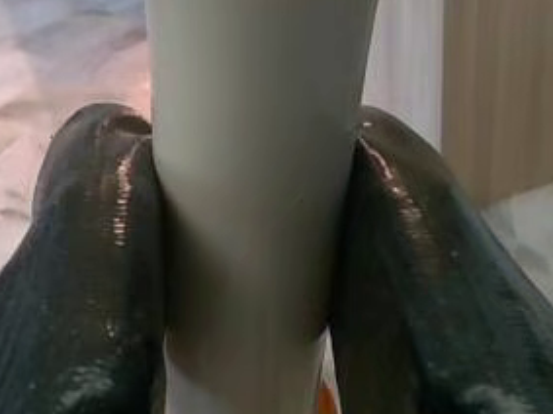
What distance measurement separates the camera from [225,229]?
7.7cm

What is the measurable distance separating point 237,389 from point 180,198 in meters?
0.028

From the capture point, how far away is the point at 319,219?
3.19 inches

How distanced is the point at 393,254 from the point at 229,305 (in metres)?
0.020

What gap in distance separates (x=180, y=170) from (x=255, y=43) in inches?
0.60

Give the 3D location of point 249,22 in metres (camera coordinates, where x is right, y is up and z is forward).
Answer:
(-0.002, 0.016, 0.066)

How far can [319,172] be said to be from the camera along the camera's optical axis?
77mm

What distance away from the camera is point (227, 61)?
6.8 centimetres

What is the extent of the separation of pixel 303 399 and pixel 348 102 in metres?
0.042

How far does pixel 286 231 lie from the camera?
0.079 m

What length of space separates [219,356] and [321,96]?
3.3 cm

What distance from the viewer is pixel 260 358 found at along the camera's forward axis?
0.302 ft

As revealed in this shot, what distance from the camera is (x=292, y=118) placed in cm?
7.2

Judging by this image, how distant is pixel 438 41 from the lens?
118.3 centimetres

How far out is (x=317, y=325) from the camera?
0.096 metres

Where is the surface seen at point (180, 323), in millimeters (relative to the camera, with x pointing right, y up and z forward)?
(-10, -12, 86)

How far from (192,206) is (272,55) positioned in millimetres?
17

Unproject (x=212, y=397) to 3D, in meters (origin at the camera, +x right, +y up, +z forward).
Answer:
(-0.008, -0.022, 0.094)
